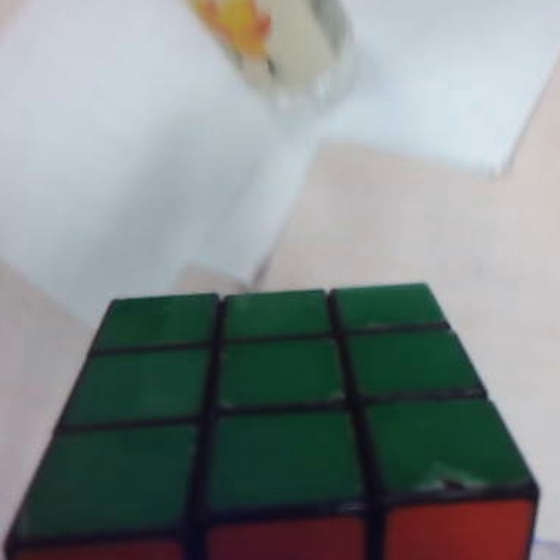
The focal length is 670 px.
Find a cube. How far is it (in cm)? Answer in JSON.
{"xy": [285, 473], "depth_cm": 7.9}
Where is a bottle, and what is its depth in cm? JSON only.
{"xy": [269, 6], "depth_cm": 28.4}
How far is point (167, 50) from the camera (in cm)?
39.8
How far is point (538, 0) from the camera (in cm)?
34.9
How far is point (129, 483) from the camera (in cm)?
7.8
